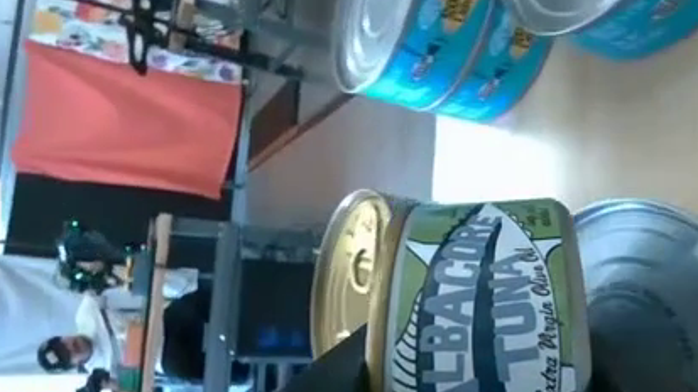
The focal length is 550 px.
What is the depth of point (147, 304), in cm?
250.5
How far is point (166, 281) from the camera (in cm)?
260.1
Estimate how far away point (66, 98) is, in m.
3.918
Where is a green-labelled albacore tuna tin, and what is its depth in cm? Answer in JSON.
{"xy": [479, 347], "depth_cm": 8.0}
